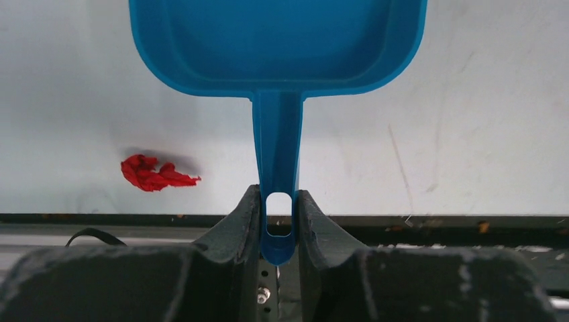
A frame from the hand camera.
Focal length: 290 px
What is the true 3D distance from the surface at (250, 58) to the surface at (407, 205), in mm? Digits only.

175

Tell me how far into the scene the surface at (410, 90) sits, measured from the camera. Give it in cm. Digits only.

20

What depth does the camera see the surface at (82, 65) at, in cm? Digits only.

22

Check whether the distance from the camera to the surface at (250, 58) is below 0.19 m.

Yes.

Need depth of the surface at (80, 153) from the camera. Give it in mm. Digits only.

239

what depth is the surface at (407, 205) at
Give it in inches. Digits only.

9

